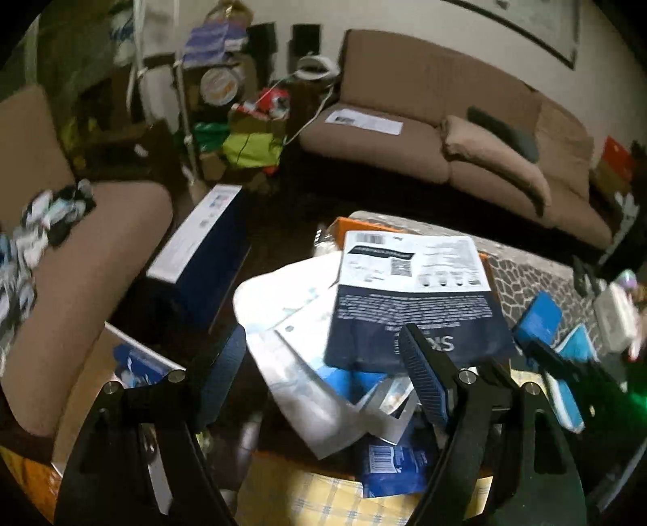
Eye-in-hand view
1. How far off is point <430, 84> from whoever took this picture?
102.7 cm.
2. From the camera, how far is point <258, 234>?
100.7 cm.
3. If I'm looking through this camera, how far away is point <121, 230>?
42.7 cm.
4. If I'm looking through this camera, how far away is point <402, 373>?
18.5 cm.
